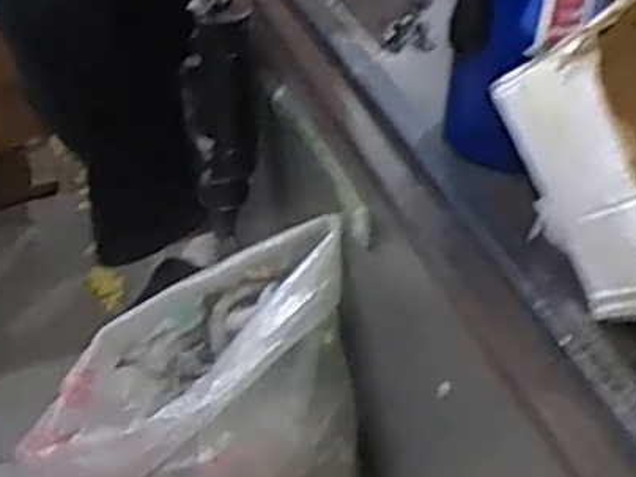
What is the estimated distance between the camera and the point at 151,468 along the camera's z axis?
69.0cm

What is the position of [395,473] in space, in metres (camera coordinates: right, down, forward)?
(0.056, 0.168, 0.689)

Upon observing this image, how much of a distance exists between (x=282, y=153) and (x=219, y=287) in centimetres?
11.7

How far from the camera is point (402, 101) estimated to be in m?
0.596

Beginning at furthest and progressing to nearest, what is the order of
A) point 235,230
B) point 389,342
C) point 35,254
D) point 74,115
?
point 35,254 > point 74,115 > point 235,230 > point 389,342

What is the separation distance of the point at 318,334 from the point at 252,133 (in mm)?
164

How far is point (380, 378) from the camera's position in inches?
27.11

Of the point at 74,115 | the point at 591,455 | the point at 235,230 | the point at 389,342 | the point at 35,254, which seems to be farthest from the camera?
the point at 35,254

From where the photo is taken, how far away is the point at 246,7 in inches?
26.82

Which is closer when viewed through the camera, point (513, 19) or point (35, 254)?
point (513, 19)

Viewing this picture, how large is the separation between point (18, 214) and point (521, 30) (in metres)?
1.097

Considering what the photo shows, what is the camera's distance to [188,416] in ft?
2.178

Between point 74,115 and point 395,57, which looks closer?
point 395,57

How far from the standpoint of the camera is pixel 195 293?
72.3 centimetres

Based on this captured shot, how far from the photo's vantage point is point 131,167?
0.963 metres

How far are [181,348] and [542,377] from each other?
34.9 centimetres

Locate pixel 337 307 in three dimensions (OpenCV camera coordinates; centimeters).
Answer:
(1.4, 5.0, 68.9)

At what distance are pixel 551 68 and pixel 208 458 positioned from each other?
1.291 feet

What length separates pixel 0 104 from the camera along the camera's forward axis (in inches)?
51.61

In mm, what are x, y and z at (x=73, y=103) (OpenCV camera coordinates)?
(-230, -127, 900)

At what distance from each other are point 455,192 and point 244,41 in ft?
0.751

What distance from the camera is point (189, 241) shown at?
3.458 feet

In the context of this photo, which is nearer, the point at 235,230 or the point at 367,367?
the point at 367,367
